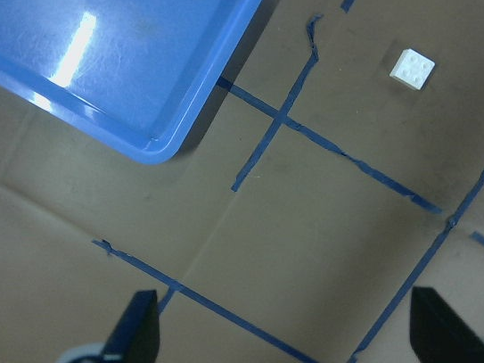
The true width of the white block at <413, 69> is 0.036 meters.
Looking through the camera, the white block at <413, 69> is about 0.442 meters away.
